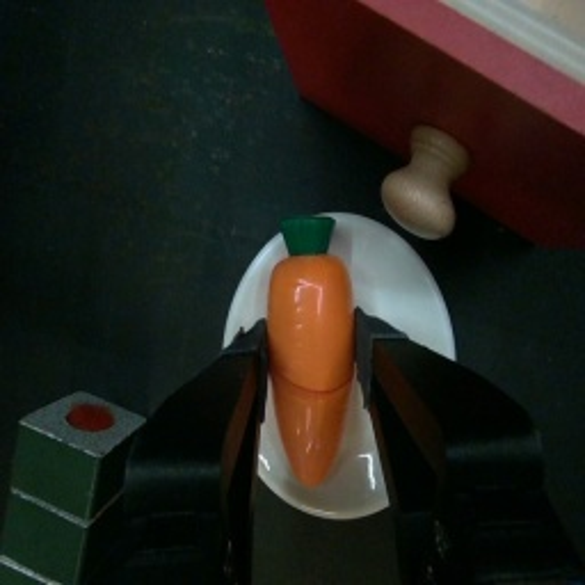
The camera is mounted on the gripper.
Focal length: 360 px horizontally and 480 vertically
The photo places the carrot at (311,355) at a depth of 0.124m.
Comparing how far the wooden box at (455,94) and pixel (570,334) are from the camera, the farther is pixel (570,334).
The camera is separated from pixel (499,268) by 0.146m.
